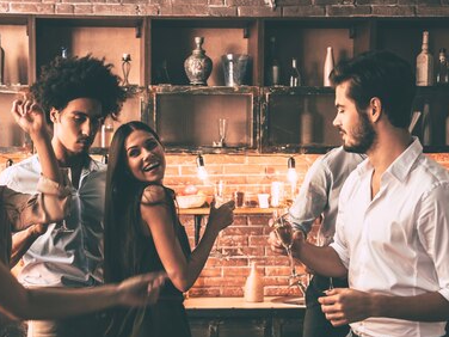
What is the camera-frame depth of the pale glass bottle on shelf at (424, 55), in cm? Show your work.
Edge pixels: (425, 30), (424, 86)
Physical size across the view ≈ 37.1 cm
Apparent size = √((425 − 424)² + (86 − 30)²) = 56 px
Focal length ≈ 740 px
Depth = focal length × physical size ÷ apparent size = 740 × 37.1 ÷ 56 = 490.2 cm
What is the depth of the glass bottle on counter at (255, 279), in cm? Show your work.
Edge pixels: (253, 261), (253, 303)
Physical size across the view ≈ 26.4 cm
Apparent size = 303 − 261 = 42 px
Depth = focal length × physical size ÷ apparent size = 740 × 26.4 ÷ 42 = 465.1 cm
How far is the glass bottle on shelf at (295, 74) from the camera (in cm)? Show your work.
Edge pixels: (296, 58), (295, 87)
Physical size across the view ≈ 19.1 cm
Apparent size = √((296 − 295)² + (87 − 58)²) = 29 px
Depth = focal length × physical size ÷ apparent size = 740 × 19.1 ÷ 29 = 487.4 cm
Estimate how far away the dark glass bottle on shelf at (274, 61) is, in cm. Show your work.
Edge pixels: (275, 36), (274, 86)
Physical size across the view ≈ 32.7 cm
Apparent size = √((275 − 274)² + (86 − 36)²) = 50 px
Depth = focal length × physical size ÷ apparent size = 740 × 32.7 ÷ 50 = 484.0 cm
